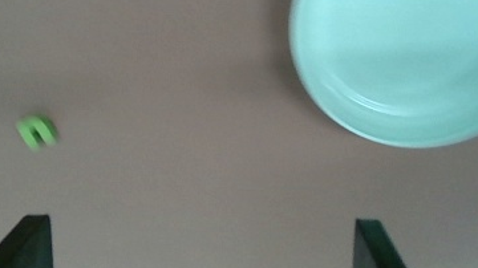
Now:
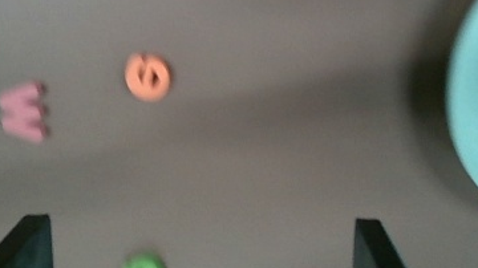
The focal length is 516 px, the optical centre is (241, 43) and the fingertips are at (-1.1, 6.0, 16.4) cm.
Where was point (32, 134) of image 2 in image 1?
out of view
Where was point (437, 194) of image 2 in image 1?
[285, 101]
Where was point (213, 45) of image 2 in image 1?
out of view
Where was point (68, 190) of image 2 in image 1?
out of view
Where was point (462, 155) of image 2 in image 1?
[304, 79]
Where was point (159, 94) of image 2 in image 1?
out of view
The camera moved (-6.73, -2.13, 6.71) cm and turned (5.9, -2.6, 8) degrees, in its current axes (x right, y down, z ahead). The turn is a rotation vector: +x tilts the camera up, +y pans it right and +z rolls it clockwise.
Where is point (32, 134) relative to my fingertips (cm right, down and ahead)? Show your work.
Match in image 1: out of view, so can't triangulate
Depth by eye ~ 31.6 cm
Right of the camera ~ -12.9 cm
Down from the camera ~ 5.7 cm
From the fingertips = (right, down, depth) - fingertips = (-12.9, 5.7, 31.6) - (-1.1, 6.0, 16.4) = (-11.8, -0.3, 15.2) cm
Would closing now pinch that exact spot? no
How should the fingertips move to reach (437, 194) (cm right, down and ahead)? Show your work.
Match in image 1: (285, 101)
Lens distortion: small
Corrected for the turn = (285, 101) rotated by (-5.9, 2.6, -8) degrees = (321, 147)
Disparity in x = 321 - 437 = -116 px
Pixels from centre = 321 - 241 = 80 px
Depth = (focal length * move right - pixels from centre * move ahead) / disparity = (516 * (-6.73) - 80 * 6.71) / (-116) = (-3472.68 - 536.8) / (-116) = -4009.48 / (-116) = 34.6 cm
Right of the camera ~ 13.3 cm
Down from the camera ~ 10.2 cm
From the fingertips = (right, down, depth) - fingertips = (13.3, 10.2, 34.6) - (-1.1, 6.0, 16.4) = (14.4, 4.2, 18.2) cm
Would closing now pinch that exact spot? no
